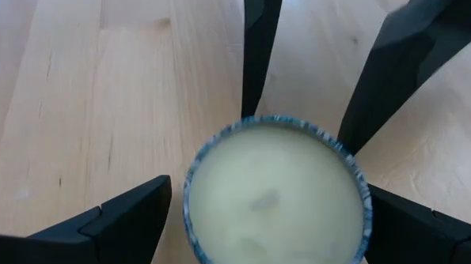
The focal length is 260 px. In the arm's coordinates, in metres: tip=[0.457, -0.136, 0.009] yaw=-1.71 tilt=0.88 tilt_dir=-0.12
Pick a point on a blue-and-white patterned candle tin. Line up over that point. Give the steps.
Blue-and-white patterned candle tin: at (263, 178)
Spot straight below the gripper: (254, 187)
Gap right in the image ≈ 0.001 m
Gap up in the image ≈ -0.007 m (measured parallel to the ground, though from here the point appears above the landing spot)
Image right, in the arm's axes = (cos(yaw), sin(yaw)) = (cos(-1.71), sin(-1.71)) = (-0.139, -0.990)
Image up, in the arm's axes = (-sin(yaw), cos(yaw)) = (0.990, -0.139)
Move = gap right × image right + gap up × image up = 0.001 × (-0.139, -0.990) + (-0.007) × (0.990, -0.139) = (-0.007, 0.000) m
Goal = tip + move = (0.457, -0.136) + (-0.007, 0.000) = (0.450, -0.136) m
Length of the move = √((-0.007)² + 0.000²) = 0.007 m
Already lined up (within 0.02 m)? 0.007 < 0.02, so yes
